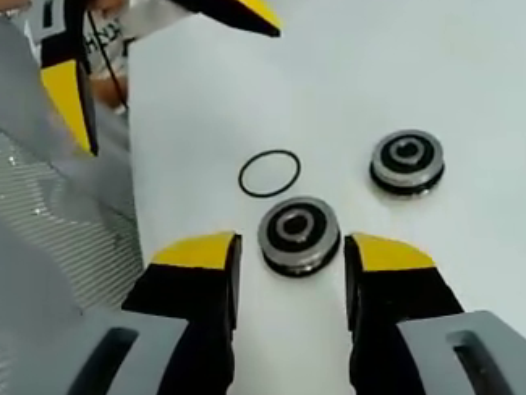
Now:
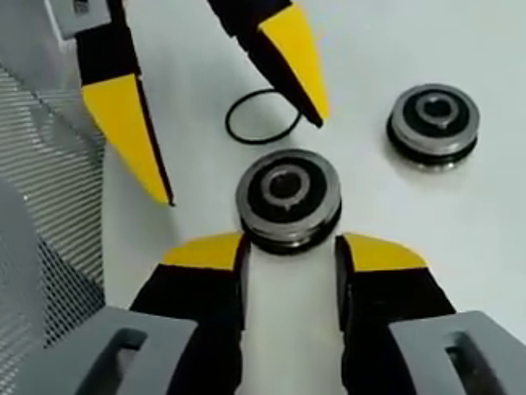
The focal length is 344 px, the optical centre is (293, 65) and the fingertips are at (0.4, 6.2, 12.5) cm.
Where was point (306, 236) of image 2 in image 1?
[314, 261]
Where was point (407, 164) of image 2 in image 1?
[388, 196]
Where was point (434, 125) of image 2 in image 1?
[406, 164]
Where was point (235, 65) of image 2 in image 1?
[238, 127]
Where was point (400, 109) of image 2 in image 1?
[378, 154]
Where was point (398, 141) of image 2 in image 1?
[379, 180]
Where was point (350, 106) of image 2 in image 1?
[338, 155]
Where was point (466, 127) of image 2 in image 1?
[432, 161]
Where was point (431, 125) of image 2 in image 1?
[403, 164]
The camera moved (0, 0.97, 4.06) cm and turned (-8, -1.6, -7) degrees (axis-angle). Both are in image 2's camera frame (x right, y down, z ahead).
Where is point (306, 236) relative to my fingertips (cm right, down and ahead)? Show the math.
Same point in image 1: (314, 261)
Lens distortion: too large to triangulate
Depth ≈ 11.5 cm
Right of the camera ≈ 0.5 cm
Down from the camera ≈ 6.2 cm
From the fingertips = (right, down, depth) - fingertips = (0.5, 6.2, 11.5) - (0.4, 6.2, 12.5) = (0.1, 0.0, -1.0) cm
Between the fingers? yes
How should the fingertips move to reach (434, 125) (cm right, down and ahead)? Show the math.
Same point in image 1: (406, 164)
Lens distortion: large, but it mostly cancels out here
Without the rotation = (406, 164) rotated by (8, 1.6, 7) degrees = (403, 128)
Shift in x = 403 - 434 = -31 px
Pixels from centre = 403 - 293 = 110 px
Depth = (focal length · move right - pixels from centre · move ahead) / shift = (344 · 0 - 110 · 4.06) / (-31) = (0 - 446.6) / (-31) = -446.6 / (-31) = 14.4 cm
Right of the camera ≈ 6.4 cm
Down from the camera ≈ 2.7 cm
From the fingertips = (right, down, depth) - fingertips = (6.4, 2.7, 14.4) - (0.4, 6.2, 12.5) = (6.0, -3.5, 1.9) cm
Between the fingers? no
